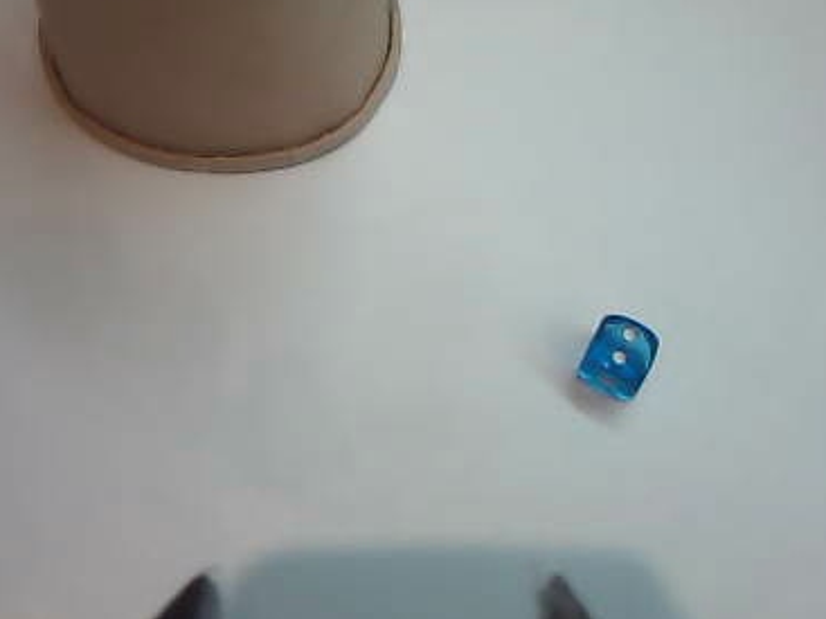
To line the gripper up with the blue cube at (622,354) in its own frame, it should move 3 centimeters to the right and 4 centimeters down.
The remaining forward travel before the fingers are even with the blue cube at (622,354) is 8 centimeters.
